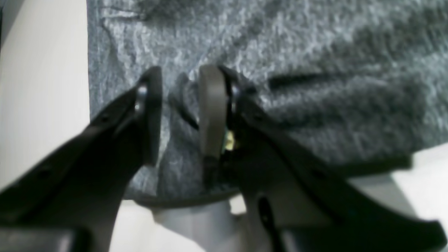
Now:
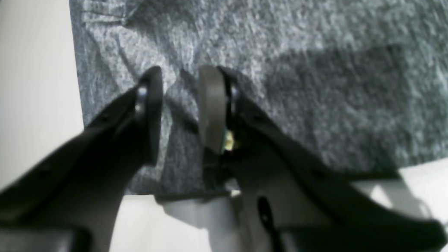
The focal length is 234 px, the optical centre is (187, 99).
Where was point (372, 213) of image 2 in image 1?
on the gripper
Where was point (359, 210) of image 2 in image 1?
on the gripper
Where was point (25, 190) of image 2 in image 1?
on the gripper
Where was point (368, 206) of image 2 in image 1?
on the gripper
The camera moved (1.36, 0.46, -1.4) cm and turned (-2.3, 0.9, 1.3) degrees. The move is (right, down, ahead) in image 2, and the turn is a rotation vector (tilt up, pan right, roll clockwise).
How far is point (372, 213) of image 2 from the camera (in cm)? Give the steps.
In image 1: it moves with the camera, so can't triangulate
Depth ~ 4.8 cm
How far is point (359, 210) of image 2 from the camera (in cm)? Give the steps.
In image 1: it moves with the camera, so can't triangulate
Depth ~ 4.9 cm
